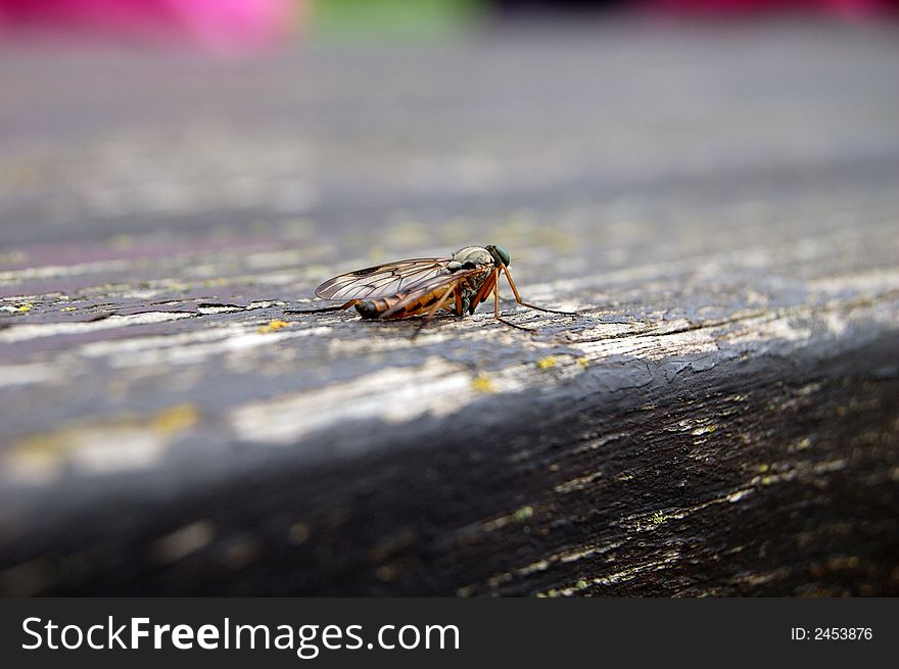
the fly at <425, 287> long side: 0.8 inches
